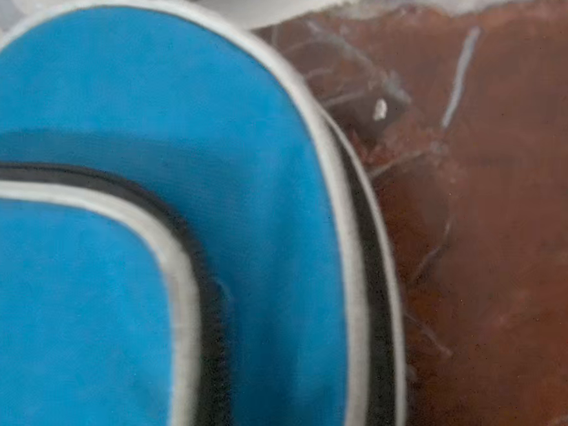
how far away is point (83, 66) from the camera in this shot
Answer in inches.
5.3in, roughly.

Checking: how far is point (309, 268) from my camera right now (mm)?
Point (309, 268) sits about 88mm away.

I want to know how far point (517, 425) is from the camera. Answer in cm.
Looks like 8.2cm.

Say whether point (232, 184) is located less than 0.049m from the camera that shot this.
Nope.

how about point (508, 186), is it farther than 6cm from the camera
Yep.

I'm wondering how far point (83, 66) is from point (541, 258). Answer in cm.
The distance is about 12.9cm.

